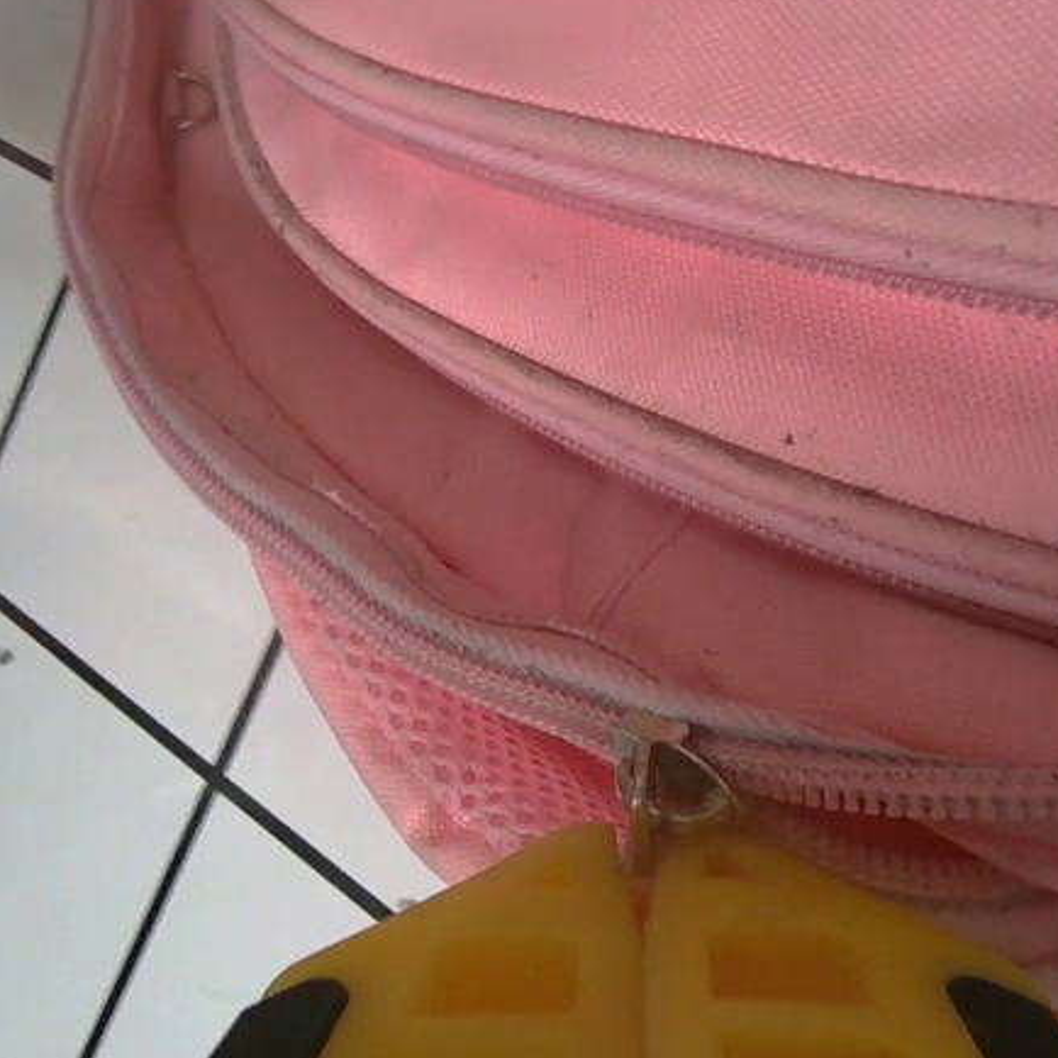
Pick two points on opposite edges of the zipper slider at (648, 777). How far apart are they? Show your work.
Physical size ≈ 1.2 cm
Edges: (617, 727), (683, 835)
Size in the image = √((683 − 617)² + (835 − 727)²) = 127 px
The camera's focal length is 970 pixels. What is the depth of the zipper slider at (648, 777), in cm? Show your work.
Distance from the camera = focal length × physical size ÷ size in the image = 970 × 1.2 ÷ 127 = 9.2 cm
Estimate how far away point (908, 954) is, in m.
0.07
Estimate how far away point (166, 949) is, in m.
0.21
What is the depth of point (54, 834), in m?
0.23
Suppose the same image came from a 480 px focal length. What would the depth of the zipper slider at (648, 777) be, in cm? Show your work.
Distance from the camera = focal length × physical size ÷ size in the image = 480 × 1.2 ÷ 127 = 4.5 cm
